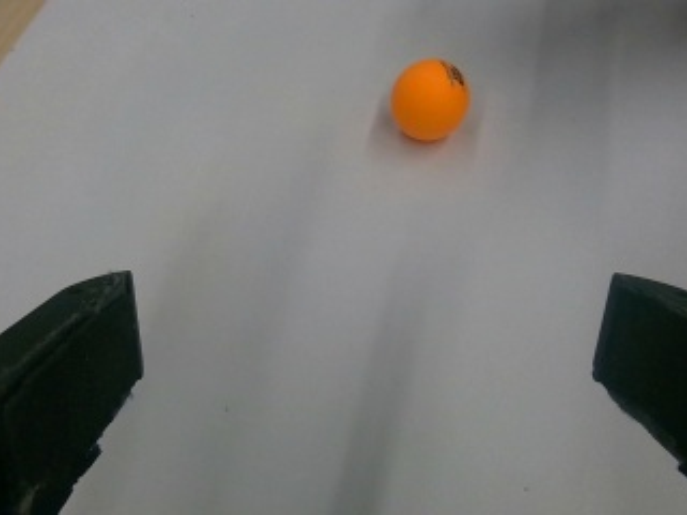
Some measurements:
more distant of the spot at (636, 348) / the spot at (460, 234): the spot at (460, 234)
the spot at (424, 348) camera distance: 21.3 cm
camera range to the spot at (155, 486): 19.8 cm
the spot at (591, 254) camera distance: 22.4 cm
distance camera to the spot at (267, 252): 24.2 cm
distance the spot at (591, 254) to the spot at (267, 252): 15.8 cm
point-to-point distance the spot at (424, 348)–the spot at (636, 348): 14.4 cm
